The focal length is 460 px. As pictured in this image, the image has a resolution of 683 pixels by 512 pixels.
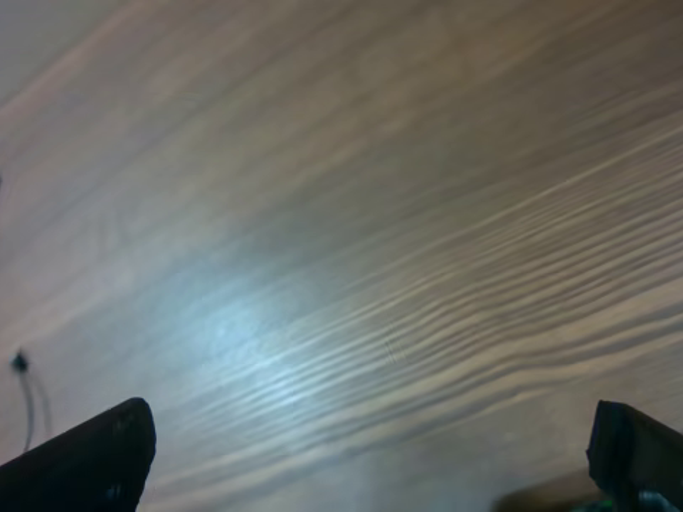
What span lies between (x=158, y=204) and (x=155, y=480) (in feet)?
1.004

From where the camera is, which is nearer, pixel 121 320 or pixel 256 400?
pixel 256 400

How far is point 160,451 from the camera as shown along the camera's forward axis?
50.7 centimetres

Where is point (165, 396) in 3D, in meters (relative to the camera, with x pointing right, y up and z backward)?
(-0.189, -0.152, -0.515)

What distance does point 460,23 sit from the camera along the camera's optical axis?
1.412ft

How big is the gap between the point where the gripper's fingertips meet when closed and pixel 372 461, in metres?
0.342

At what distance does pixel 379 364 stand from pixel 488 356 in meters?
0.098

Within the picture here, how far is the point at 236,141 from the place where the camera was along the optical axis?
52.8cm

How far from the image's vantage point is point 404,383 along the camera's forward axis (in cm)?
40.1

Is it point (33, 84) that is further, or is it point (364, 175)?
point (33, 84)

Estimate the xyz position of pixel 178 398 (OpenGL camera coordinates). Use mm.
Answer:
(-172, -153, -507)

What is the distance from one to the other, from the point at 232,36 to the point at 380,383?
1.424ft

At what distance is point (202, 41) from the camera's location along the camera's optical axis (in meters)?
0.577

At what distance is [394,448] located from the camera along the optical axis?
0.396 m

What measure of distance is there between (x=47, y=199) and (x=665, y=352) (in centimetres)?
73.7

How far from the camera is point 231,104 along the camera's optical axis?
1.774 feet

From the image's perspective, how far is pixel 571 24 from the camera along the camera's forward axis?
0.384 meters

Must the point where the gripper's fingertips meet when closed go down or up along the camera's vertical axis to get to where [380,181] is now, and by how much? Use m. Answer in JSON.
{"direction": "up", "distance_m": 0.106}

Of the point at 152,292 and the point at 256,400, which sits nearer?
the point at 256,400

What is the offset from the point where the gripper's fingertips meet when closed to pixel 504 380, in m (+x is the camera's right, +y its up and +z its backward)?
(0.125, -0.067, -0.271)

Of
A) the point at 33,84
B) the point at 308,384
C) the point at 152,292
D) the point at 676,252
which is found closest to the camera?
the point at 676,252

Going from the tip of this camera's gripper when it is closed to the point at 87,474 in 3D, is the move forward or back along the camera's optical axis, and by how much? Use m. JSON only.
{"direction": "back", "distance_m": 0.018}

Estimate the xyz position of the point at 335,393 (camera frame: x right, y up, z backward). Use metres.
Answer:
(-0.005, -0.127, -0.428)

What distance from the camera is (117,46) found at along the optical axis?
64.7 centimetres

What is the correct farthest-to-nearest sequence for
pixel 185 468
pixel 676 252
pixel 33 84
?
pixel 33 84, pixel 185 468, pixel 676 252

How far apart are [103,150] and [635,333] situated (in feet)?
2.094

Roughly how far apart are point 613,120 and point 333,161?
0.255 m
